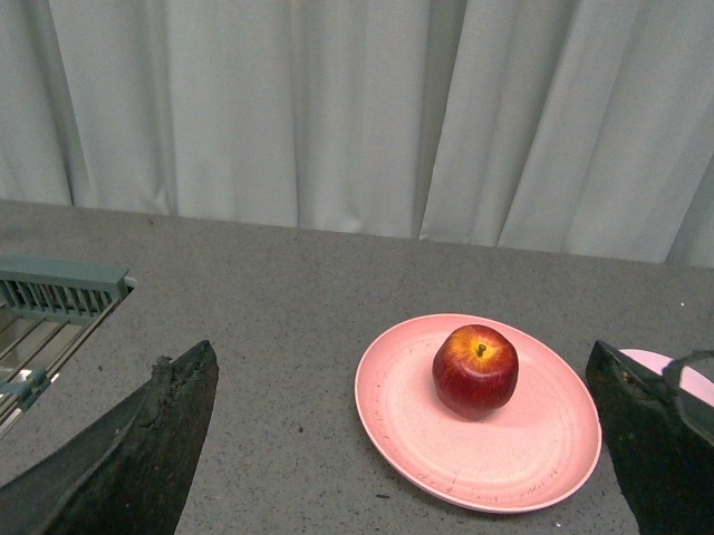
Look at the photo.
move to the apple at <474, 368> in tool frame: Right: 0.094 meters, then down: 0.200 meters, then forward: 0.219 meters.
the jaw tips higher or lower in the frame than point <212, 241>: Lower.
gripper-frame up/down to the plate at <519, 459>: Down: 0.274 meters.
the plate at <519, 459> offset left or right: Right: 0.136 meters.
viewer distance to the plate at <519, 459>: 0.395 meters.
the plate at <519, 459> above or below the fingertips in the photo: Below.
